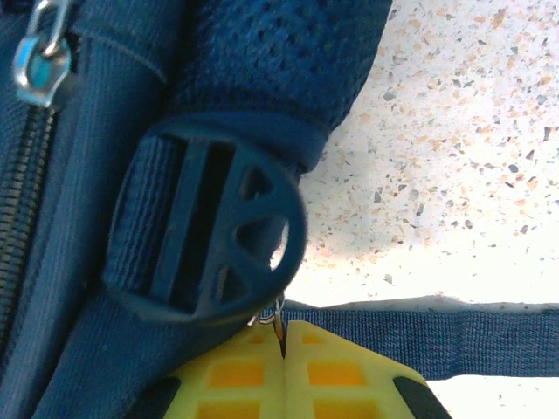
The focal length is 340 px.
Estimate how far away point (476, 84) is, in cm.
11.9
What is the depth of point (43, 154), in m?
0.062
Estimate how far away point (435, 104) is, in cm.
12.1
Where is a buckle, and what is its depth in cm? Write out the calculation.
Position in the image: (208, 281)
Endpoints: (193, 323), (239, 137)
Span in pixels = √((239 − 193)² + (323 − 137)²) = 192 px
True span ≈ 3.4 cm
Distance from the camera = focal length × true span / span in pixels = 340 × 3.4 / 192 = 6.0 cm
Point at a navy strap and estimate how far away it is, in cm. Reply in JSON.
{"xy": [445, 345], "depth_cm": 12.6}
